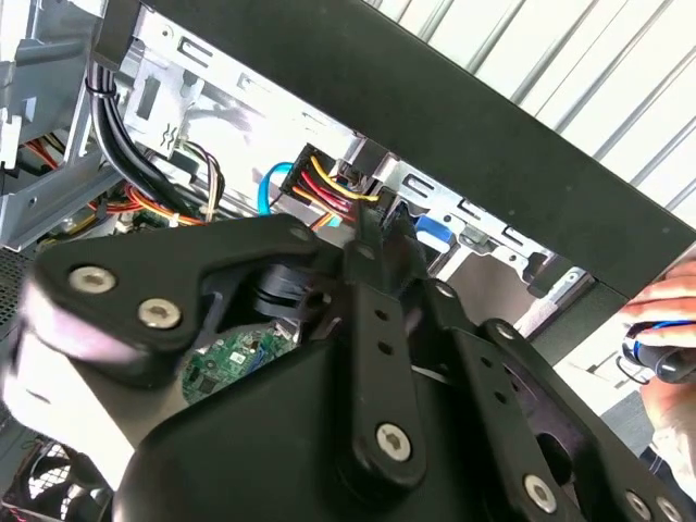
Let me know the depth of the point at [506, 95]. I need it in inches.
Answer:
around 12.0 in
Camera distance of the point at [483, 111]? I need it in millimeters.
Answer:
around 145 mm
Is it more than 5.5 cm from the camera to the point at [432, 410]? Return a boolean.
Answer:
true
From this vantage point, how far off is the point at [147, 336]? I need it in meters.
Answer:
around 0.066 m
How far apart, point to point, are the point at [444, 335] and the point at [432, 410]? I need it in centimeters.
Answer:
around 2.5 cm
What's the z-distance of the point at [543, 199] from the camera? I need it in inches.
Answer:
around 6.3 in
